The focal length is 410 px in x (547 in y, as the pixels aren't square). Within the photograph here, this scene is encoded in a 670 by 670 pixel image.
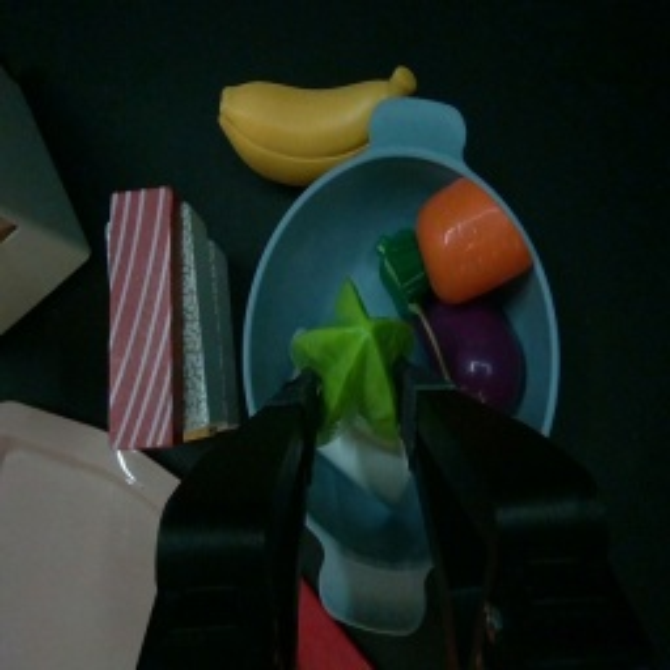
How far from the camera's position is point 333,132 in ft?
0.68

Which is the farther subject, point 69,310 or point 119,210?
point 69,310

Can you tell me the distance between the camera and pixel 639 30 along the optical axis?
8.71 inches

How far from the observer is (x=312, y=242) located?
7.65 inches

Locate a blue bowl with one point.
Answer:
(315, 265)

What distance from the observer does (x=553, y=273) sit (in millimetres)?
213

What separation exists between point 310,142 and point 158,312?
98 mm

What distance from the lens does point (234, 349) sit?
0.730ft

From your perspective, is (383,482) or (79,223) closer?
(383,482)

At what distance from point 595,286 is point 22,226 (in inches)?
11.26

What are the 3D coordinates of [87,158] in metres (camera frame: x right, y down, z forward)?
(-0.156, -0.082, 0.254)

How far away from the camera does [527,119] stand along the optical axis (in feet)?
0.73

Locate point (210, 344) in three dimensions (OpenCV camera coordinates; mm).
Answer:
(-58, 4, 187)

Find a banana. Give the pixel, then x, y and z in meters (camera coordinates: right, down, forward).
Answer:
[312,119], at (-0.012, -0.082, 0.209)

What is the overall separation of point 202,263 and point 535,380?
15.3 centimetres

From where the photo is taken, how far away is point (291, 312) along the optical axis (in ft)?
0.65

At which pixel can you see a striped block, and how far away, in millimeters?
(155, 317), 167 millimeters

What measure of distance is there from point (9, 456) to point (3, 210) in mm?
117

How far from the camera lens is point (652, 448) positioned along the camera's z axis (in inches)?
7.83
